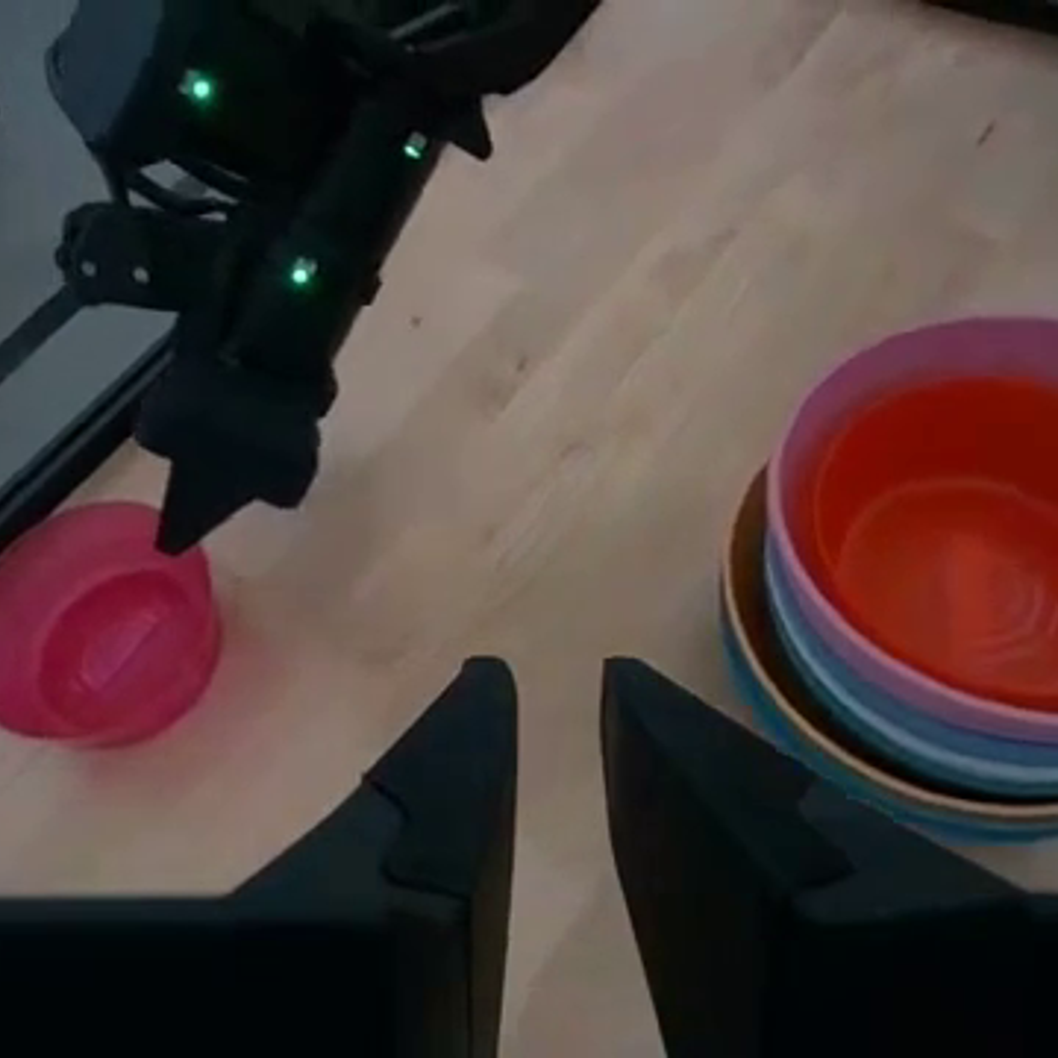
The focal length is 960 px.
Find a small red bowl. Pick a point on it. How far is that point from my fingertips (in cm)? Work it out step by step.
Where the fingertips would meet: at (565, 705), depth: about 11.0 cm
Small red bowl: at (95, 627), depth: about 47.3 cm
Forward = object depth - fingertip depth = 47.3 - 11.0 = 36.3 cm
Right of the fingertips: about -20.0 cm
Down from the fingertips: about 2.5 cm
Distance = sqrt(forward^2 + right^2 + down^2) = sqrt(36.3^2 + (-20.0)^2 + 2.5^2) = 41.5 cm
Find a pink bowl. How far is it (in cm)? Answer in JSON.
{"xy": [1047, 351], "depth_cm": 32.2}
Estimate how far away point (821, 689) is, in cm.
31.4
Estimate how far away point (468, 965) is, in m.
0.058
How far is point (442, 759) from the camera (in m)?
0.078
